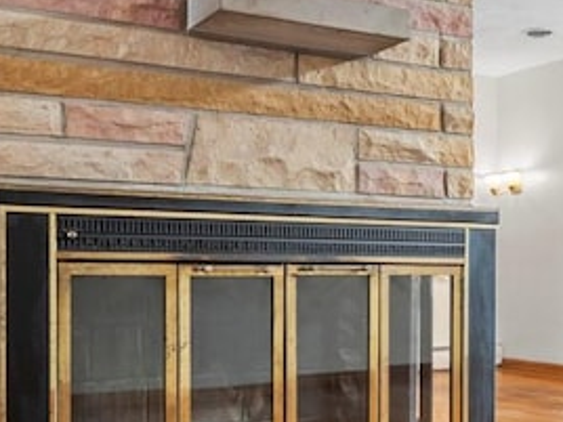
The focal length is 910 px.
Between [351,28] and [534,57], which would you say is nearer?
[351,28]

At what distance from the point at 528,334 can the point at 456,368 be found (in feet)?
19.0

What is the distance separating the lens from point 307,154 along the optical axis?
1.96 meters

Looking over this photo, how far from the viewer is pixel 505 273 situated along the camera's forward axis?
7.76m

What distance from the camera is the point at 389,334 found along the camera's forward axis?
193 centimetres

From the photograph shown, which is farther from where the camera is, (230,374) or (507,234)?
(507,234)

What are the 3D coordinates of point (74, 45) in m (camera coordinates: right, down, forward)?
(-0.37, -0.30, 1.76)

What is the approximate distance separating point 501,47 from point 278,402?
18.5ft

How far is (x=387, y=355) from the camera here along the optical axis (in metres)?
1.93

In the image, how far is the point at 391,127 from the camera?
206cm

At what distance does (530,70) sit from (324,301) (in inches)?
244

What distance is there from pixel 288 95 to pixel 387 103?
0.24m

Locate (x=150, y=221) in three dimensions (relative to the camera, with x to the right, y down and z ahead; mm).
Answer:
(-233, 21, 1702)

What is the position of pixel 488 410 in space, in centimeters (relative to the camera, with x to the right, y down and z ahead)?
(47, 45, 201)

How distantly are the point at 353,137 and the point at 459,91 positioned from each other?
0.31m

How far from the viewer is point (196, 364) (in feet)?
5.76

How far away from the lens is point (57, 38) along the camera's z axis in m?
1.75

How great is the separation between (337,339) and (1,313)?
656 mm

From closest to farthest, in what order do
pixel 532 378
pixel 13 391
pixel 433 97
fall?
pixel 13 391 < pixel 433 97 < pixel 532 378

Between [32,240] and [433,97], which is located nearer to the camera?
[32,240]

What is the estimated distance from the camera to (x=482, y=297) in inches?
79.5

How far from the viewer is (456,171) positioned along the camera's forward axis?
2.12 meters

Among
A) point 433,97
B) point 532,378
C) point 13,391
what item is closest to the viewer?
point 13,391
